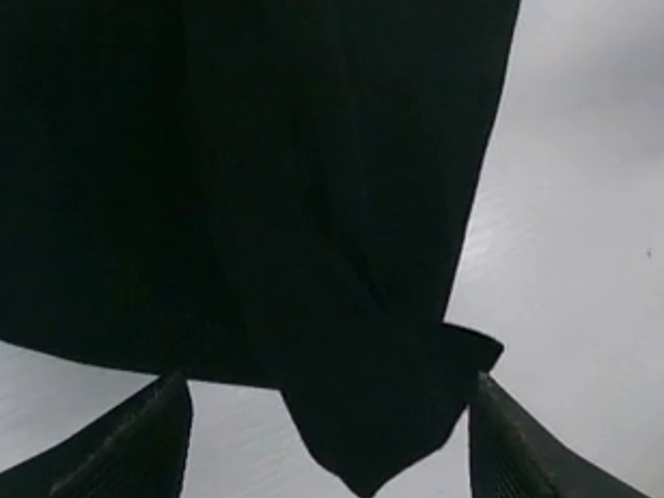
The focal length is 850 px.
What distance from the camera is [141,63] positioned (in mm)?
233

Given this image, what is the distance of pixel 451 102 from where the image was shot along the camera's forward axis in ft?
0.961

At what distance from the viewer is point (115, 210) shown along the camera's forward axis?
0.238 meters

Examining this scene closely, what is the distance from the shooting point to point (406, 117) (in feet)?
0.927

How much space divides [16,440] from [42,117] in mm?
96

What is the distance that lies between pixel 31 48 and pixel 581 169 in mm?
225

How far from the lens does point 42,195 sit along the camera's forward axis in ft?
0.744

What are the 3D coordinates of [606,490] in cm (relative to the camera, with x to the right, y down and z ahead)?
(3.1, 2.7, 9.2)

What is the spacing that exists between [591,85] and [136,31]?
19.5 cm

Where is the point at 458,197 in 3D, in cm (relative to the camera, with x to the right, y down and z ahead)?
(4.6, -1.8, 30.7)

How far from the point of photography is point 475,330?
323mm

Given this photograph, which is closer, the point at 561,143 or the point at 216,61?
the point at 216,61

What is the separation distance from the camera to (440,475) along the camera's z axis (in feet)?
1.157

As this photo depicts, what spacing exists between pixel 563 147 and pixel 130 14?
188 millimetres

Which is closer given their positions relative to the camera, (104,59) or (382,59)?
(104,59)

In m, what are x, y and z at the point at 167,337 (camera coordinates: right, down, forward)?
(-0.050, 0.027, 0.257)

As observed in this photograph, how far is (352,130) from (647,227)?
187 millimetres

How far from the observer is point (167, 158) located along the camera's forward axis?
0.243 m

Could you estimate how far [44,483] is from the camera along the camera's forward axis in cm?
9.4

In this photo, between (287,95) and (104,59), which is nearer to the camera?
(104,59)

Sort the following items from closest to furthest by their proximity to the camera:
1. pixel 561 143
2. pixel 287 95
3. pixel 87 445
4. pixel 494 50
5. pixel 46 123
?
pixel 87 445 < pixel 46 123 < pixel 287 95 < pixel 494 50 < pixel 561 143

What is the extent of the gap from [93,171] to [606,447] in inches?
11.66

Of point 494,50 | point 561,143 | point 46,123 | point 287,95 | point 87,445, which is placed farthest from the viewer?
point 561,143
